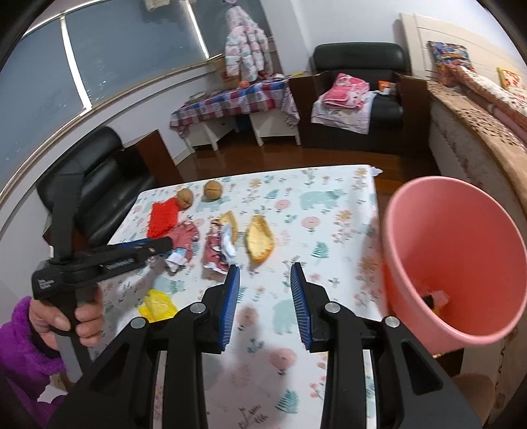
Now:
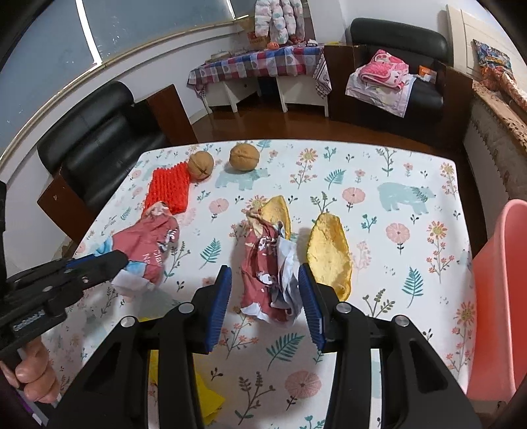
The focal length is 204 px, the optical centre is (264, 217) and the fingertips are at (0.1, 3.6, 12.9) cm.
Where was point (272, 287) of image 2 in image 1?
[221, 253]
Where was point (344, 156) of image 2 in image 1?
[279, 179]
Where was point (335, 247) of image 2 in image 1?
[265, 235]
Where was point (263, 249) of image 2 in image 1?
[217, 236]
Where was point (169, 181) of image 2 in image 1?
[164, 211]
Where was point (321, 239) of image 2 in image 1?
[256, 231]
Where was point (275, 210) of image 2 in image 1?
[227, 219]
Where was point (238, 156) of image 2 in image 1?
[208, 190]
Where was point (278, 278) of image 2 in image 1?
[223, 247]
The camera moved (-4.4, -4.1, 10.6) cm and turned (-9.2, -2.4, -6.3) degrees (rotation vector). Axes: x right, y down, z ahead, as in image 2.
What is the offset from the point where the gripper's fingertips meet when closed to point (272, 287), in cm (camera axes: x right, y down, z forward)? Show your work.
Same point in image 1: (221, 253)
Lens distortion: small
Corrected for the turn = (221, 253) rotated by (9.2, 2.4, 6.3) degrees = (229, 215)
Disparity in y = 215 - 287 = -72 px
Pixels from centre = 215 - 217 = -2 px
Depth = (focal length * move down - pixels from centre * move ahead) / disparity = (204 * (-4.1) - (-2) * 10.6) / (-72) = (-836.4 - (-21.2)) / (-72) = -815.2 / (-72) = 11.3 cm
Right of the camera = (x - centre x) * depth / focal length = (272 - 264) * 11.3 / 204 = 0.4 cm
Down from the camera = (y - centre y) * depth / focal length = (287 - 217) * 11.3 / 204 = 3.9 cm
Offset = (right, down, depth) - fingertips = (0.4, 3.9, 11.3) - (0.1, 3.6, 12.9) = (0.3, 0.3, -1.6) cm
Between the fingers? yes
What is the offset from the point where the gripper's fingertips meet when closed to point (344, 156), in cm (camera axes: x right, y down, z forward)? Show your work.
Same point in image 1: (279, 179)
Lens distortion: too large to triangulate
Estimated depth ≈ 21.2 cm
Right of the camera ≈ 9.1 cm
Down from the camera ≈ -7.0 cm
Offset = (right, down, depth) - fingertips = (9.1, -7.0, 21.2) - (0.1, 3.6, 12.9) = (9.0, -10.6, 8.3) cm
Between the fingers? no
